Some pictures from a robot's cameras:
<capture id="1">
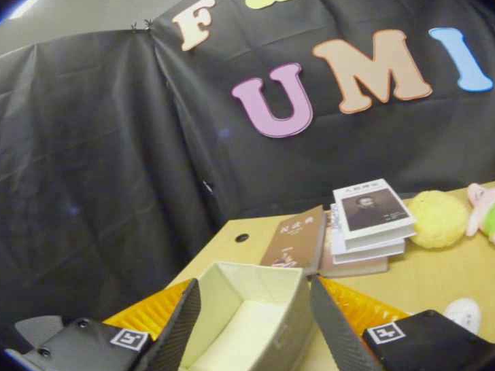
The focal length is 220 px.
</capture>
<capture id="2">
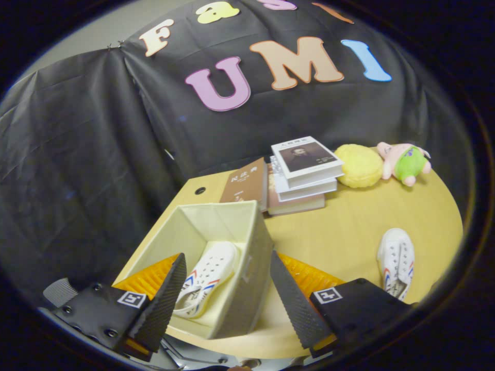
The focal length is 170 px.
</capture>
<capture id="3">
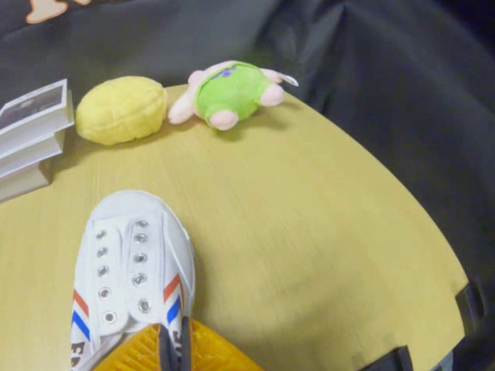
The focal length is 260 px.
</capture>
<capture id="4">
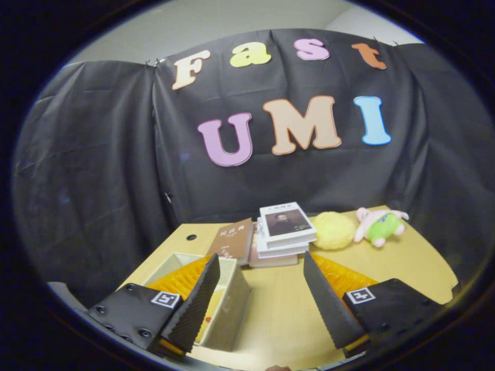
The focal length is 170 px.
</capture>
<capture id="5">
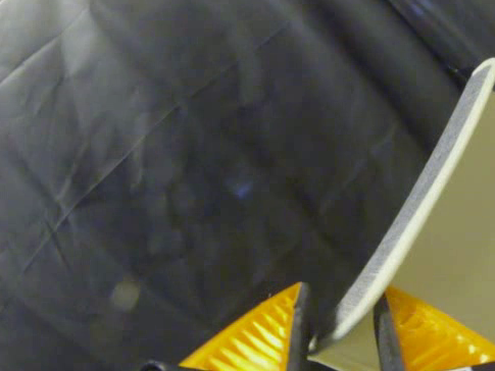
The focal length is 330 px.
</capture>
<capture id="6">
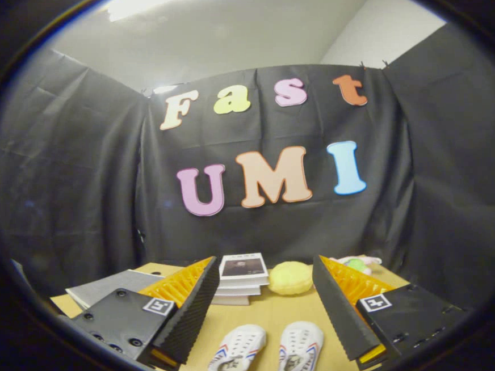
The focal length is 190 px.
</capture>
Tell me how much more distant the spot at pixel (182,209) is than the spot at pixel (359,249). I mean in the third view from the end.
Depth-wise, the spot at pixel (182,209) exceeds the spot at pixel (359,249) by 60.2 cm.

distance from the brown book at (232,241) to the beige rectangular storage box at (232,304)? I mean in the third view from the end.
The vector from the brown book at (232,241) to the beige rectangular storage box at (232,304) has a length of 33.0 cm.

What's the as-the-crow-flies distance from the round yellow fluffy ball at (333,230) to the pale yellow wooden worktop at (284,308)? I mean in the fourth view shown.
The estimated distance from the pale yellow wooden worktop at (284,308) to the round yellow fluffy ball at (333,230) is 32.8 cm.

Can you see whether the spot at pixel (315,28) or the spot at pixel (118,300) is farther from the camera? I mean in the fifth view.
Measured from the camera, the farther of the spot at pixel (315,28) and the spot at pixel (118,300) is the spot at pixel (315,28).

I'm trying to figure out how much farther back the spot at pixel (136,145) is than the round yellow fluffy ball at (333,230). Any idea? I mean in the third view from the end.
Relative to the round yellow fluffy ball at (333,230), the spot at pixel (136,145) is further back by 36.5 cm.

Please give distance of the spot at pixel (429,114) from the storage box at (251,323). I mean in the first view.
As the crow flies, the spot at pixel (429,114) to the storage box at (251,323) is 91.3 cm.

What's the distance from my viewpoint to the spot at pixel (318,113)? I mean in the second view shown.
The camera sees the spot at pixel (318,113) at a depth of 68.0 cm.

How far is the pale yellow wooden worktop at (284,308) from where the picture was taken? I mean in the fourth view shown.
The estimated depth of the pale yellow wooden worktop at (284,308) from the camera is 31.7 cm.

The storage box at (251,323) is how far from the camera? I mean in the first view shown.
In camera coordinates, the storage box at (251,323) has a depth of 40.1 cm.

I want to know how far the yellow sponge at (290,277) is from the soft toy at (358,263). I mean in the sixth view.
The direct distance between the yellow sponge at (290,277) and the soft toy at (358,263) works out to 22.3 cm.

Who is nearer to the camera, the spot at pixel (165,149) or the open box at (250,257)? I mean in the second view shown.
In the depth comparison of the spot at pixel (165,149) and the open box at (250,257), the closer one is the open box at (250,257).

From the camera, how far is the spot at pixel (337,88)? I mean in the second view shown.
The camera is separated from the spot at pixel (337,88) by 56.9 cm.

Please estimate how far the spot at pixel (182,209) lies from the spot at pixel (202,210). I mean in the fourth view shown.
As the crow flies, the spot at pixel (182,209) to the spot at pixel (202,210) is 13.9 cm.

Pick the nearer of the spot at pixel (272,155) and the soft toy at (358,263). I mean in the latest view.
Out of the spot at pixel (272,155) and the soft toy at (358,263), closest to the camera is the soft toy at (358,263).

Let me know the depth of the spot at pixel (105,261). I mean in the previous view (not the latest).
The distance between the lens and the spot at pixel (105,261) is 59.5 cm.

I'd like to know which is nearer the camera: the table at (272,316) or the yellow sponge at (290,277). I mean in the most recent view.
From the camera's viewpoint, the closer of the table at (272,316) and the yellow sponge at (290,277) is the table.

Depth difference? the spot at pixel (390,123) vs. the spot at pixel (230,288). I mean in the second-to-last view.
Taking the spot at pixel (230,288) as the reference, the spot at pixel (390,123) is farther away by 9.5 cm.

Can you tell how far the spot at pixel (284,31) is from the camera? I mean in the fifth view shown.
As far as I can tell, the spot at pixel (284,31) is 72.0 cm from the camera.

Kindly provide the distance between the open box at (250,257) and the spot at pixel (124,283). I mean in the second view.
Straight-line distance, the open box at (250,257) to the spot at pixel (124,283): 17.7 cm.

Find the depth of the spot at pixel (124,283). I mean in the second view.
In camera coordinates, the spot at pixel (124,283) has a depth of 7.1 cm.

